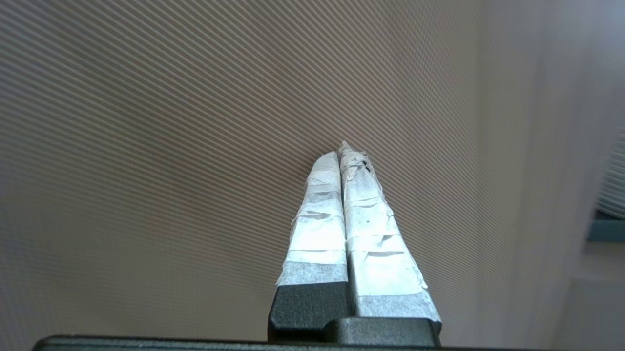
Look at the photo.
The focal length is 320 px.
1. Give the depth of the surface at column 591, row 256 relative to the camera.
41.9 centimetres
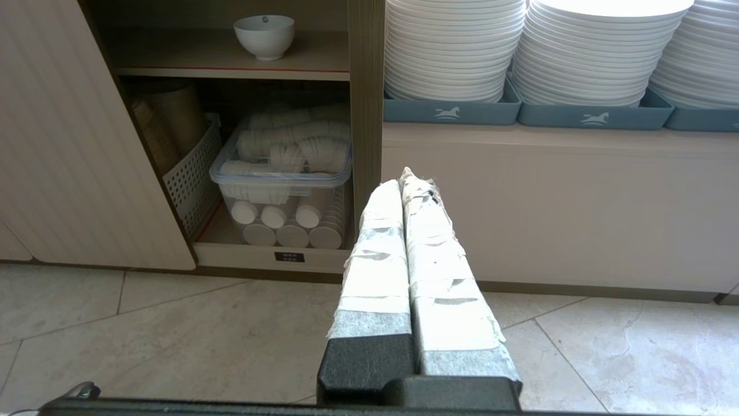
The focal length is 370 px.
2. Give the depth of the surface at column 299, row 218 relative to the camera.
85.9 centimetres
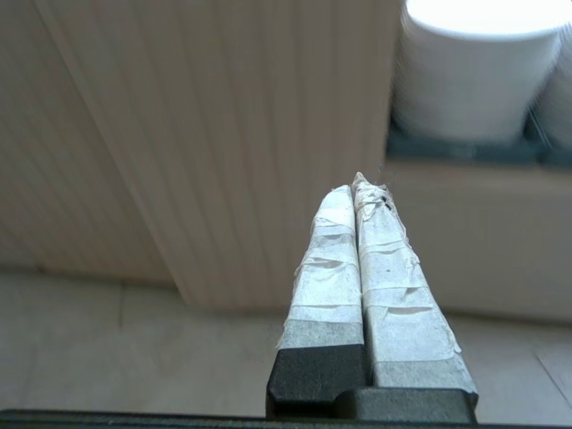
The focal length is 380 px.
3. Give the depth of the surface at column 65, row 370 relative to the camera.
91.9 centimetres
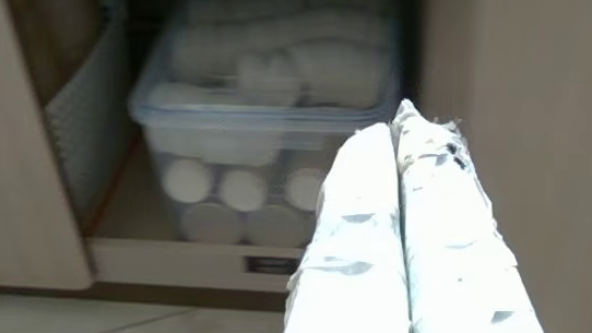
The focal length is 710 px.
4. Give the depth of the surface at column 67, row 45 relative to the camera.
95.4 centimetres
